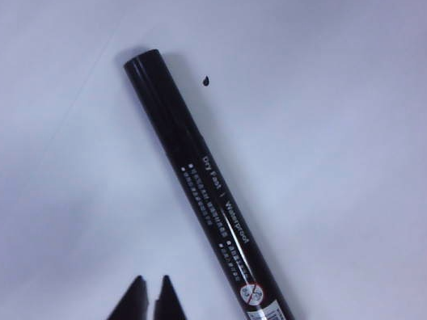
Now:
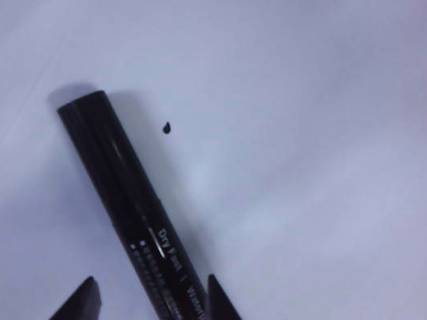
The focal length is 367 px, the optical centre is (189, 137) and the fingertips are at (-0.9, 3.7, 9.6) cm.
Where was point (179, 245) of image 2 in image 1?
[218, 171]
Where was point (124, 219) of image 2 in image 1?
[175, 149]
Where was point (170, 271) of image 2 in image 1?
[212, 189]
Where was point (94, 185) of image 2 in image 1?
[151, 121]
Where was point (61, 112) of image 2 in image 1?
[127, 65]
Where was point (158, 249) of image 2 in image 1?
[203, 171]
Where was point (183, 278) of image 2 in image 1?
[222, 195]
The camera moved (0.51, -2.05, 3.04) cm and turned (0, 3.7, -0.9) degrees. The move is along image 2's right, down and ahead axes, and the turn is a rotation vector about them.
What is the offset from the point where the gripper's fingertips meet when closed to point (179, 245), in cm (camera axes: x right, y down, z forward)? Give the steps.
In image 1: (218, 171)
Lens distortion: small
Without the rotation = (218, 171) rotated by (0, -3.7, 0.9) degrees = (194, 171)
Parallax in y = 171 - 245 = -74 px
Pixels from centre = 171 - 137 = 34 px
Depth = (focal length × move down - pixels from centre × move ahead) / parallax = (367 × (-2.05) - 34 × 3.04) / (-74) = (-752.35 - 103.36) / (-74) = -855.71 / (-74) = 11.6 cm
Right of the camera = (x - centre x) × depth / focal length = (179 - 189) × 11.6 / 367 = -0.3 cm
Down from the camera = (y - centre y) × depth / focal length = (245 - 137) × 11.6 / 367 = 3.4 cm
From the fingertips = (right, down, depth) - fingertips = (-0.3, 3.4, 11.6) - (-0.9, 3.7, 9.6) = (0.6, -0.3, 2.0) cm
Would the fingertips close on that exact spot? no
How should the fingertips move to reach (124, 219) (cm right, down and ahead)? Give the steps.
In image 1: (175, 149)
Lens distortion: small
Without the rotation = (175, 149) rotated by (0, -3.7, 0.9) degrees = (151, 149)
Parallax in y = 149 - 219 = -70 px
Pixels from centre = 149 - 137 = 12 px
Depth = (focal length × move down - pixels from centre × move ahead) / parallax = (367 × (-2.05) - 12 × 3.04) / (-70) = (-752.35 - 36.48) / (-70) = -788.83 / (-70) = 11.3 cm
Right of the camera = (x - centre x) × depth / focal length = (124 - 189) × 11.3 / 367 = -2.0 cm
Down from the camera = (y - centre y) × depth / focal length = (219 - 137) × 11.3 / 367 = 2.5 cm
From the fingertips = (right, down, depth) - fingertips = (-2.0, 2.5, 11.3) - (-0.9, 3.7, 9.6) = (-1.1, -1.2, 1.7) cm
Would the fingertips close on that exact spot? no
